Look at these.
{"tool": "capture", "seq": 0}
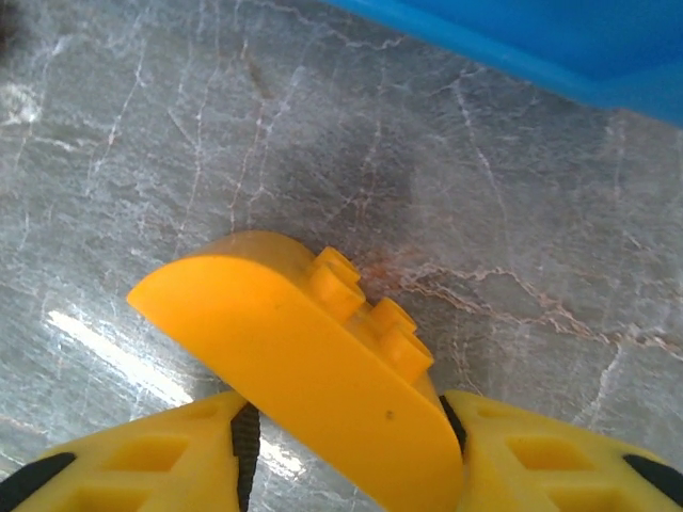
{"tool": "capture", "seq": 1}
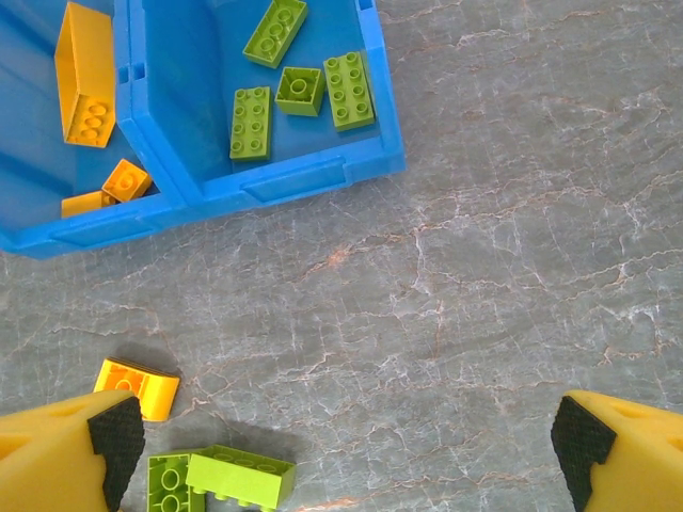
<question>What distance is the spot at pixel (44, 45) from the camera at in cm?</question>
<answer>The spot at pixel (44, 45) is at a depth of 37.9 centimetres.</answer>
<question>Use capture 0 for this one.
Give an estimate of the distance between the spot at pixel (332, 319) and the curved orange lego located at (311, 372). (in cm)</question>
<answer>Going straight from the spot at pixel (332, 319) to the curved orange lego located at (311, 372) covers 0.9 centimetres.</answer>
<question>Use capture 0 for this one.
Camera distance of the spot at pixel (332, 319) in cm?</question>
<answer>The spot at pixel (332, 319) has a depth from the camera of 6.3 centimetres.</answer>
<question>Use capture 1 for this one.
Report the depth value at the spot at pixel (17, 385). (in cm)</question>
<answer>The spot at pixel (17, 385) has a depth from the camera of 34.4 centimetres.</answer>
